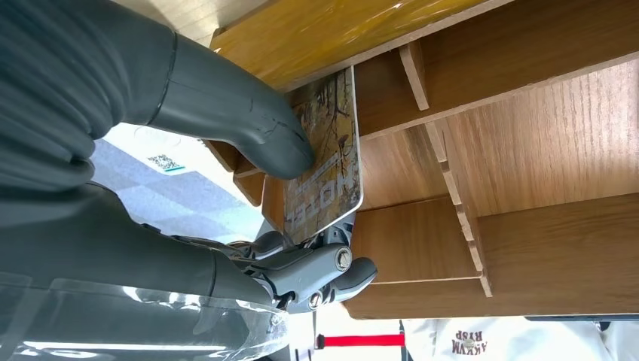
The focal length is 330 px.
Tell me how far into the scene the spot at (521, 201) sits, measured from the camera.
20.3 centimetres
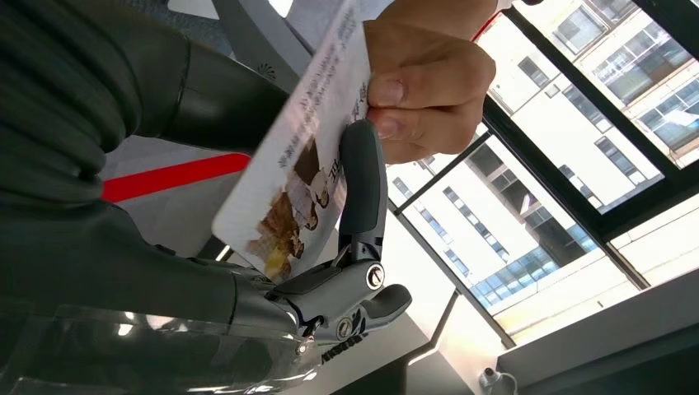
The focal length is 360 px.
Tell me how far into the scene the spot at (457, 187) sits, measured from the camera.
362.8 centimetres
